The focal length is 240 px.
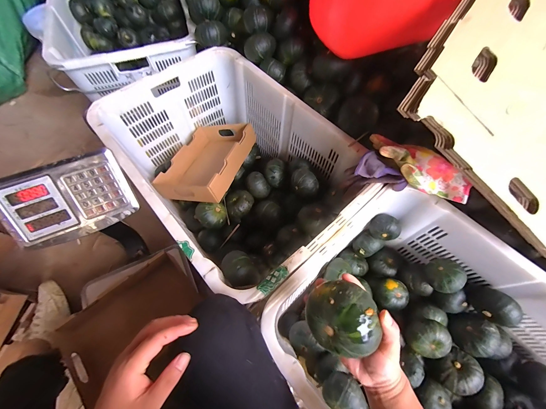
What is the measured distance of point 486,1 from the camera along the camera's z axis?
361 mm

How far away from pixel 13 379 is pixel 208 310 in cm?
49.7

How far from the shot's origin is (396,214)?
0.606 m

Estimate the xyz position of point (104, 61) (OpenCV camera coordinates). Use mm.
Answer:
(-512, -436, 723)

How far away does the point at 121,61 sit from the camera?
0.739m

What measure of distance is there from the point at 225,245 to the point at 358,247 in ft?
1.242

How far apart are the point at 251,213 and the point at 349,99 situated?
0.401m

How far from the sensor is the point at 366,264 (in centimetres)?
68.4

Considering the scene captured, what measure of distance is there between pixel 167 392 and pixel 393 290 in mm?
553

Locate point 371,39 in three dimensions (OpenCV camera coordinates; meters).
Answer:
(0.209, -0.352, 0.507)

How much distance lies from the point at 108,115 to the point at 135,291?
500 millimetres

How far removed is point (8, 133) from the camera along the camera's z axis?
91.4 cm

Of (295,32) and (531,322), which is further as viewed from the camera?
(295,32)

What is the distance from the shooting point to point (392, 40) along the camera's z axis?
1.622 ft

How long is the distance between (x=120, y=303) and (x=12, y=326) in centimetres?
24.1

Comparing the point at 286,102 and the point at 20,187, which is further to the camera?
the point at 286,102

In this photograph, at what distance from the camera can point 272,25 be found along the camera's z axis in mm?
676

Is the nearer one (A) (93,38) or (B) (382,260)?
(B) (382,260)

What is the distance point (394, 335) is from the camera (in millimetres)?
277

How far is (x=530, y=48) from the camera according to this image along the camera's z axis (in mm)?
385

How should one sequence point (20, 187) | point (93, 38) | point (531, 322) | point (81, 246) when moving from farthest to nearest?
point (93, 38)
point (81, 246)
point (531, 322)
point (20, 187)

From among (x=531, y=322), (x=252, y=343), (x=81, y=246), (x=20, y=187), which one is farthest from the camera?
(x=81, y=246)

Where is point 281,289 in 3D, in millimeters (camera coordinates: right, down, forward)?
(15, 151, 423)
